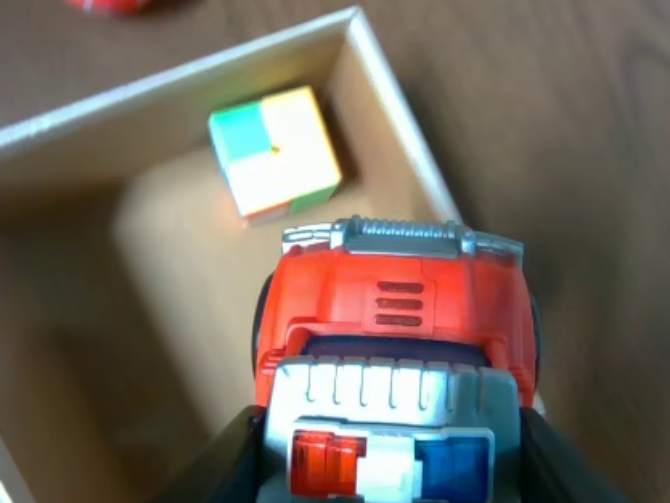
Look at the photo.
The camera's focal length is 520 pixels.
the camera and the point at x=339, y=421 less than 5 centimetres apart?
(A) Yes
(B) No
B
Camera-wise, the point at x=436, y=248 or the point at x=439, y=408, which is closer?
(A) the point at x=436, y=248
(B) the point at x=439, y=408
B
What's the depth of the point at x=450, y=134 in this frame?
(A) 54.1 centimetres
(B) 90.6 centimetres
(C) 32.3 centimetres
C
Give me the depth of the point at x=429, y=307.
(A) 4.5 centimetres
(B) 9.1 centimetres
B
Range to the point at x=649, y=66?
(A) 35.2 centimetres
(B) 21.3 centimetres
A
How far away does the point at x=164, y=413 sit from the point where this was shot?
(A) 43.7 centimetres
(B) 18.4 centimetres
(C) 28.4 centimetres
C
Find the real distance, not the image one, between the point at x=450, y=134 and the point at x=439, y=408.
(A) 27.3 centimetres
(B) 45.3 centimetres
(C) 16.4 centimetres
A
